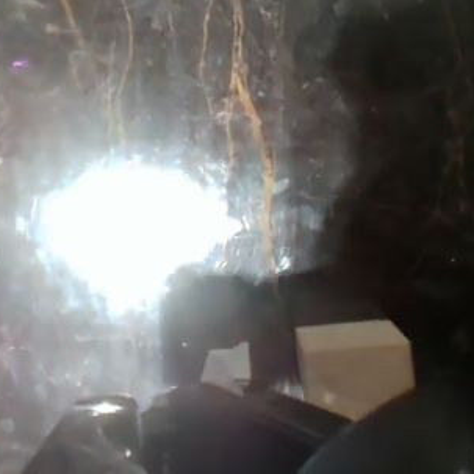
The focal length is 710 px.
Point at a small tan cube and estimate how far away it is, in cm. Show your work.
Position in the image: (355, 355)
Opposite edges: (302, 375), (412, 364)
Size in pixels = √((412 − 302)² + (375 − 364)²) = 111 px
Real size ≈ 3.1 cm
Distance = focal length × real size ÷ size in pixels = 710 × 3.1 ÷ 111 = 19.8 cm
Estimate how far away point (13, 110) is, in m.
0.23
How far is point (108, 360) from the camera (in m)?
0.23
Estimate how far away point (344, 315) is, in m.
0.23
